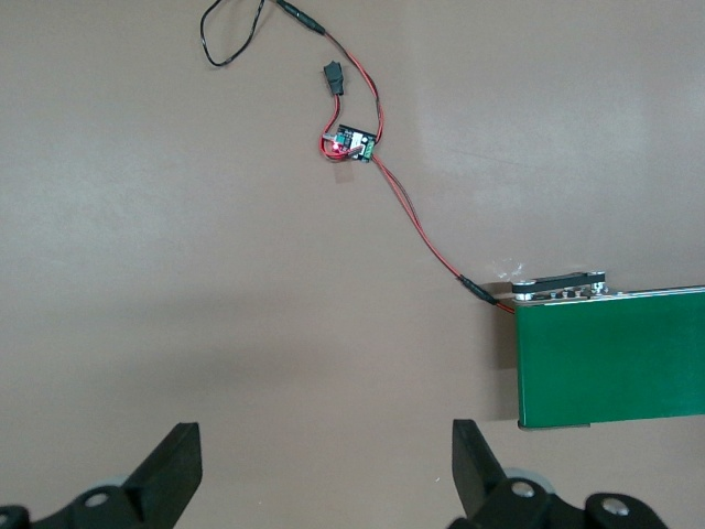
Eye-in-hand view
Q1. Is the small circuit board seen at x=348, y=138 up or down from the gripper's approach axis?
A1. up

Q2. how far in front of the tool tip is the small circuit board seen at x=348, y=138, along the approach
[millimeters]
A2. 381

